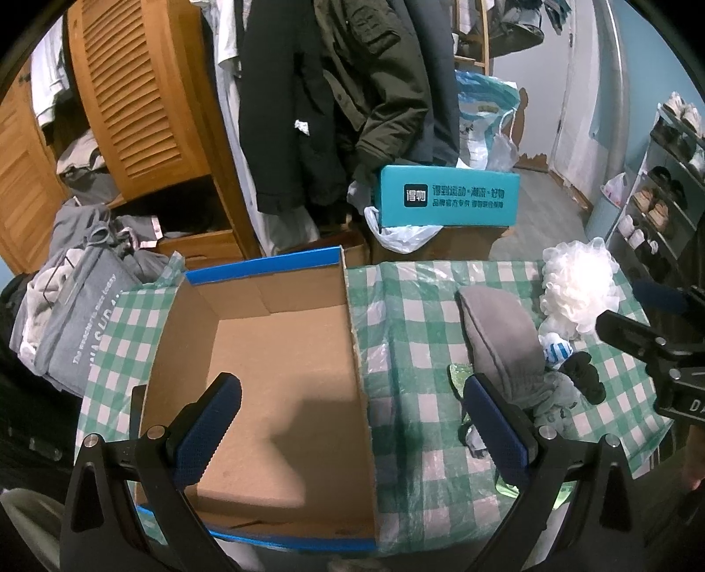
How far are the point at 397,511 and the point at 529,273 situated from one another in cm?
41.9

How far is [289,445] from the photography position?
10.91 inches

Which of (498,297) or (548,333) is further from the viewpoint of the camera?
(498,297)

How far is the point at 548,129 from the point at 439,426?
6.397 ft

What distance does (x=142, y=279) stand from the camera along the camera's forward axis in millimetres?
678

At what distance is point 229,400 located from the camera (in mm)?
91

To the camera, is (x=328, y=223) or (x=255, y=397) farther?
(x=328, y=223)

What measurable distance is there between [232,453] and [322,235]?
0.75m

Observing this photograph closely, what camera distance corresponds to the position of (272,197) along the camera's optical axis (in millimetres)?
567

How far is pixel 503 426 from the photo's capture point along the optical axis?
0.07 metres

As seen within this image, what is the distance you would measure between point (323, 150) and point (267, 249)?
1.207 feet

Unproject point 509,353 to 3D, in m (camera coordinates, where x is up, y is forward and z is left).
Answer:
(-0.068, 0.278, -0.189)

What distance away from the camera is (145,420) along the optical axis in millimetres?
194

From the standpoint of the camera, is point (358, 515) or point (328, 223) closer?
point (358, 515)

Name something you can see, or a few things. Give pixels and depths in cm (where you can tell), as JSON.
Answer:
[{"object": "empty cardboard box", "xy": [282, 352], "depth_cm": 35.7}, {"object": "shoe rack", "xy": [666, 176]}, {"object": "green checked tablecloth", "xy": [410, 308], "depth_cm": 37.0}]

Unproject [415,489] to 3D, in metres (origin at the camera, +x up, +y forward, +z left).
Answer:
(-0.203, 0.224, -0.068)

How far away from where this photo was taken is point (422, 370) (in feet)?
1.03

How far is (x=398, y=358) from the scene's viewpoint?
320mm
